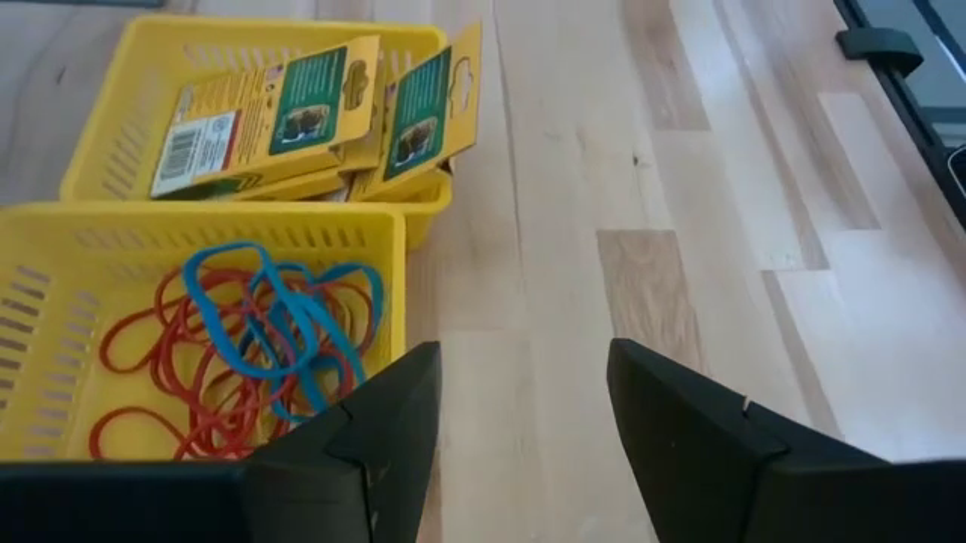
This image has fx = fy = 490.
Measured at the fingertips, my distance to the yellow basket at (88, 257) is 0.205 m.
